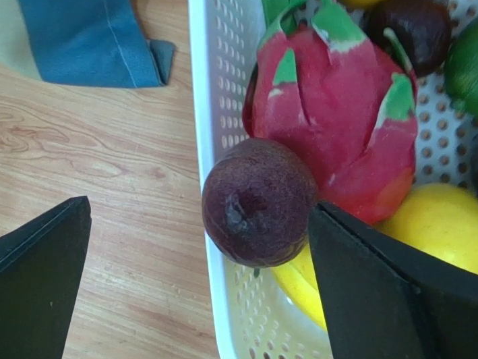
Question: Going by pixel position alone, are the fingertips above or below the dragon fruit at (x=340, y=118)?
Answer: below

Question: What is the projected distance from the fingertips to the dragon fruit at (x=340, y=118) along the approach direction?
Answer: 0.068 m

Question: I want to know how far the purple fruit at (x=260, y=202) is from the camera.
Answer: 0.179 m

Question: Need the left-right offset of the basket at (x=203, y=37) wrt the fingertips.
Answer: right 0.003 m

